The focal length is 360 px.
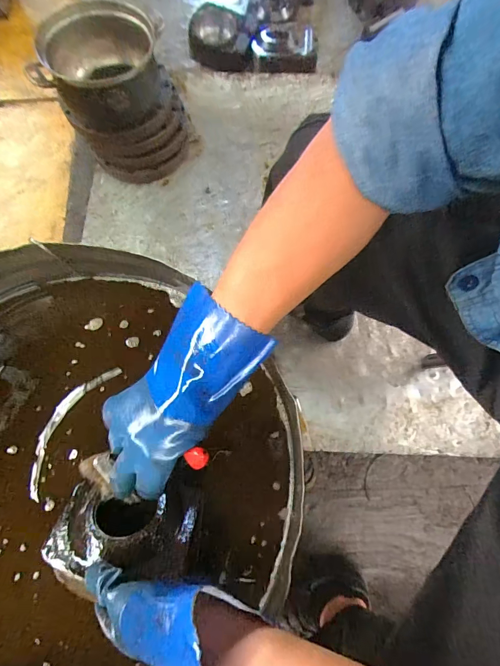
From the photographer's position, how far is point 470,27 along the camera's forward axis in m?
0.19

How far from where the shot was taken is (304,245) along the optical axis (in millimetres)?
280

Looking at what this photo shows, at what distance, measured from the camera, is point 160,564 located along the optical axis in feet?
1.26

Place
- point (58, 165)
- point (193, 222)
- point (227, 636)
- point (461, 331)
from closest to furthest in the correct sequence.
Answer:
point (227, 636)
point (461, 331)
point (193, 222)
point (58, 165)

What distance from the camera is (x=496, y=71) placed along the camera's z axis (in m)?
0.18

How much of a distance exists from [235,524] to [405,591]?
0.44 metres

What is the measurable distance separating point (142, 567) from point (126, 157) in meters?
0.89

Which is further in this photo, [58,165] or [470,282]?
[58,165]

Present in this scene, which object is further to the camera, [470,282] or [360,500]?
[360,500]

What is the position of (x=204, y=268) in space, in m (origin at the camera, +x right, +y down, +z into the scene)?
(-0.114, -0.161, 0.901)

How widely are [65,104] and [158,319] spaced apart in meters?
0.64

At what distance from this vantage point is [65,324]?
539 millimetres

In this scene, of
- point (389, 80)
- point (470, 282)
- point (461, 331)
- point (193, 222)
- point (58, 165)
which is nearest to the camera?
point (389, 80)

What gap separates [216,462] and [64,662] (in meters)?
0.27

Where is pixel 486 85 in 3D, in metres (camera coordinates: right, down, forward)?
(0.121, -0.126, 0.183)

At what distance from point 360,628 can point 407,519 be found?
0.39 meters

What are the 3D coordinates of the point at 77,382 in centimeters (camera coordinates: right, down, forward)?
(-24.5, 7.0, 51.1)

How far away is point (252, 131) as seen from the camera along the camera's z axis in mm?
1103

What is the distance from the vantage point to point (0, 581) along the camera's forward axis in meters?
0.44

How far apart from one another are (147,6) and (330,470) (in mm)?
1874

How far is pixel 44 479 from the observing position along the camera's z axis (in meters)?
0.46

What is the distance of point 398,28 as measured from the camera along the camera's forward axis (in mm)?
220

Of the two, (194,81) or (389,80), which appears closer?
(389,80)
